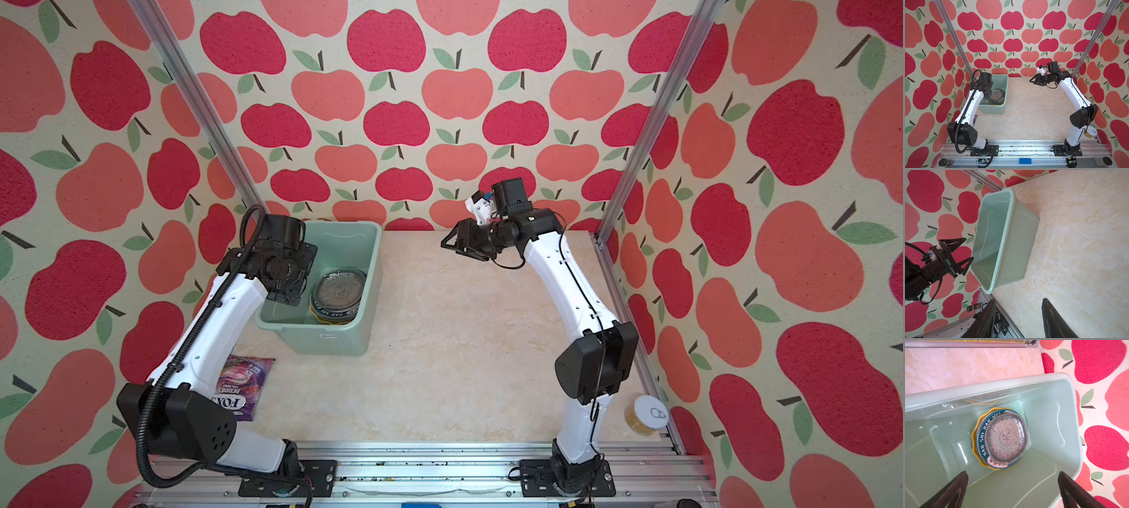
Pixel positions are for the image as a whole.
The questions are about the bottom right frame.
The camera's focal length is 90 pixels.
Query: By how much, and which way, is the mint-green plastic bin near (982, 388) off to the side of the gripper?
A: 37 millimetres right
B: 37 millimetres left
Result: B
